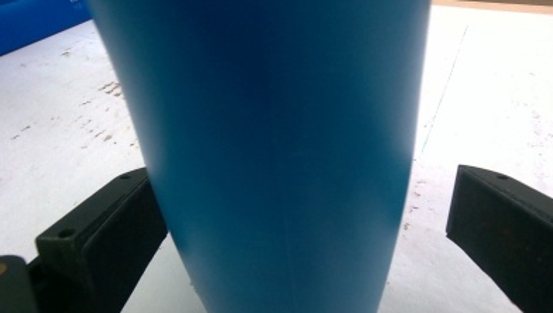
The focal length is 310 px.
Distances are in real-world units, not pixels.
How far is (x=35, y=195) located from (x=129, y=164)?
5.4cm

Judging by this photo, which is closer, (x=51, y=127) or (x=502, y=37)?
(x=51, y=127)

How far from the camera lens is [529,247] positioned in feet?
0.220

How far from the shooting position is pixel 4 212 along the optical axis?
6.70 inches

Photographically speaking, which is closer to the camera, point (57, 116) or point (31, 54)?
point (57, 116)

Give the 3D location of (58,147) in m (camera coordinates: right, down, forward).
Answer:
(-0.150, -0.006, 0.210)

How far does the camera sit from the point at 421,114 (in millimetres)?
202

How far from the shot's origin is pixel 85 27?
1.302 feet

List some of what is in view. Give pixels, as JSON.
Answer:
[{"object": "bottle", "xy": [275, 131]}]

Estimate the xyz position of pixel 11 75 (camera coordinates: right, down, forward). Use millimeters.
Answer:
(-266, -82, 307)

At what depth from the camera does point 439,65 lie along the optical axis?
246 mm

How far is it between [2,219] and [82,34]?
29.4 cm

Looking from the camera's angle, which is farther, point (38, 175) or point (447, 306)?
point (38, 175)

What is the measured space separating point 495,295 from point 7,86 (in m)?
0.398

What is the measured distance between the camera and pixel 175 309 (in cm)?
12.3

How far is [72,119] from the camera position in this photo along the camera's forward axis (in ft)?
0.771

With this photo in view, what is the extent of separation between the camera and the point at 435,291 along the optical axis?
119 mm

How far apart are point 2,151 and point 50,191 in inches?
2.83
